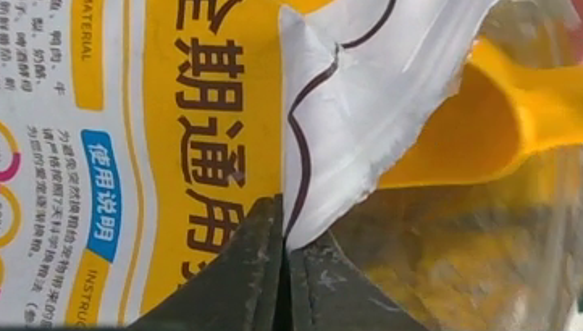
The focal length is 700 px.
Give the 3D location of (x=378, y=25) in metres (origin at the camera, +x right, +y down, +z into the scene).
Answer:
(0.020, -0.033, 0.159)

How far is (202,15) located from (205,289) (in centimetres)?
8.1

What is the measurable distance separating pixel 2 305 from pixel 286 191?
0.109 m

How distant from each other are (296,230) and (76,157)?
0.264 ft

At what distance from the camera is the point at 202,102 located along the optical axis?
15.8cm

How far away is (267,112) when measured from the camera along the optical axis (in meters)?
0.146

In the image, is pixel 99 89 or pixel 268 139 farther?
pixel 99 89

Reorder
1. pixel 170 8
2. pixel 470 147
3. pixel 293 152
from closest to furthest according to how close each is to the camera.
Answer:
pixel 293 152
pixel 170 8
pixel 470 147

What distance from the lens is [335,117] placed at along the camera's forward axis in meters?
0.137

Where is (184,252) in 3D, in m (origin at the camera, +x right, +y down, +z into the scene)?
(-0.025, 0.020, 0.163)

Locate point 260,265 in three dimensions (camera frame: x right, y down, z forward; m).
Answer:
(-0.004, 0.014, 0.102)

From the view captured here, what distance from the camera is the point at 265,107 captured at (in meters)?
0.146

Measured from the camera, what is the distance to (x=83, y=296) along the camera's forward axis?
18.3cm

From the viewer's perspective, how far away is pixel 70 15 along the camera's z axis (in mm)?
176

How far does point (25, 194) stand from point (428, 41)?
11.7 centimetres

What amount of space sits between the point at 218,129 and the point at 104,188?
0.134 ft

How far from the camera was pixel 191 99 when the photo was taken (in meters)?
0.160

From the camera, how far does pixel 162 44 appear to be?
0.163 m

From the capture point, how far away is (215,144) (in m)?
0.157

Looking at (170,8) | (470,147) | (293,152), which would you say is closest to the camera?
(293,152)

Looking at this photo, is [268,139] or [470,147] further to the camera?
[470,147]

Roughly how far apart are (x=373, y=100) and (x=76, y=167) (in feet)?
0.271
